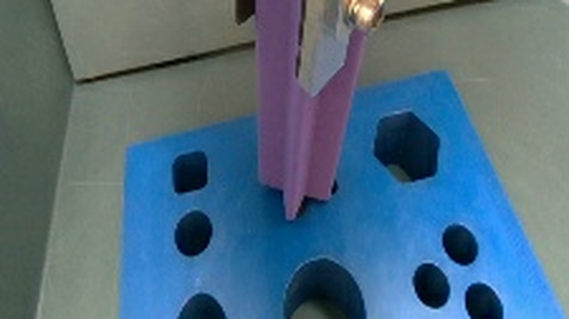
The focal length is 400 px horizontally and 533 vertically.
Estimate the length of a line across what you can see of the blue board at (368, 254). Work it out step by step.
Physical span ≈ 23.0 cm
Edge pixels: (125, 254), (532, 254)
Span in pixels = 532 - 125 = 407 px
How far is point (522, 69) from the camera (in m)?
0.34
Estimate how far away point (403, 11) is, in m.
0.38
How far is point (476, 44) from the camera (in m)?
0.36
